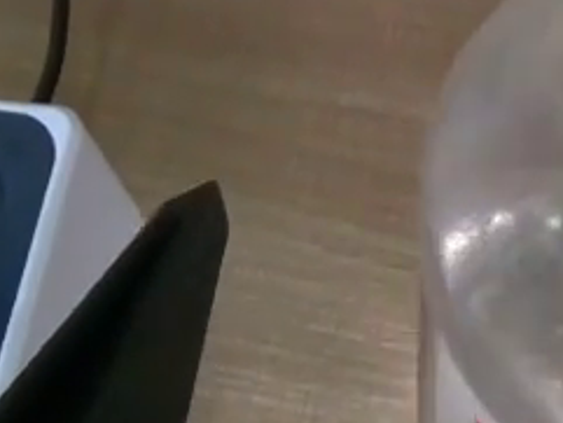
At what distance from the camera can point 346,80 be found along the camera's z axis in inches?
10.29

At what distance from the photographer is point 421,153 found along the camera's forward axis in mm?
243

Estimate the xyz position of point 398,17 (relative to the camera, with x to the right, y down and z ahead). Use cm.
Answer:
(4.3, -7.0, 27.4)

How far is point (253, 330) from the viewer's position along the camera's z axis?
218mm

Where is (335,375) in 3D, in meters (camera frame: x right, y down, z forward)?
(0.015, 0.045, 0.208)

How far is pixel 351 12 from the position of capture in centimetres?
27.7

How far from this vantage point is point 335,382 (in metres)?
0.207

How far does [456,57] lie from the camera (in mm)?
262

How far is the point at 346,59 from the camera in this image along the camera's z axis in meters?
0.266

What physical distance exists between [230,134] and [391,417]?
106 mm

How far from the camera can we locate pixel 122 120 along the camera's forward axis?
10.29 inches

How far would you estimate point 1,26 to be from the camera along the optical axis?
29.2 cm

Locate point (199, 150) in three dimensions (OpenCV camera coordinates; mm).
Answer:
(-24, -19, 252)
